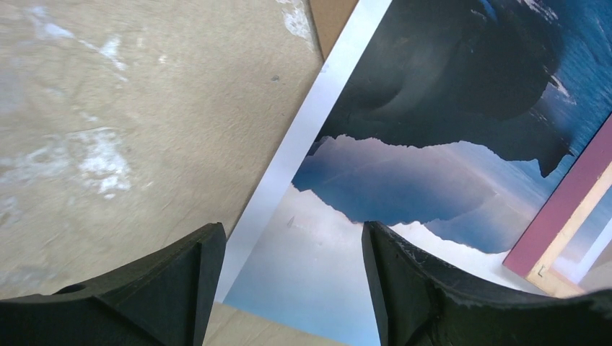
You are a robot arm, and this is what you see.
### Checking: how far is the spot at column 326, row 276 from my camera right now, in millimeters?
About 205 mm.

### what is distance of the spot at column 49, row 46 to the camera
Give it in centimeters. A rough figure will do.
14 cm or so.

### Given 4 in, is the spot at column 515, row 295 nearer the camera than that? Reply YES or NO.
YES.

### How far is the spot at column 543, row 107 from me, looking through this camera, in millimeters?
Looks like 211 mm.

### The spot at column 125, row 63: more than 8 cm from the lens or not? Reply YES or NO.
YES.

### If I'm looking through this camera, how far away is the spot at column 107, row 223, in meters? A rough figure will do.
The depth is 0.16 m.

